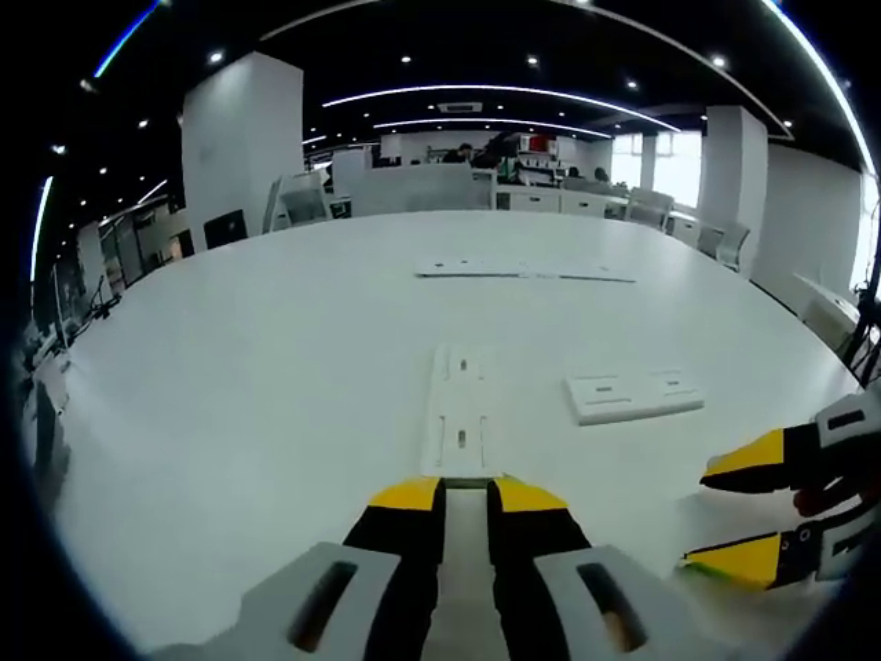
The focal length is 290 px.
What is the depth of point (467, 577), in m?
0.090
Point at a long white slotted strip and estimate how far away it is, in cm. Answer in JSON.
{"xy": [460, 426], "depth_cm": 16.3}
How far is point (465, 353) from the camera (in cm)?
22.3
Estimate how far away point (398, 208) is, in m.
1.092
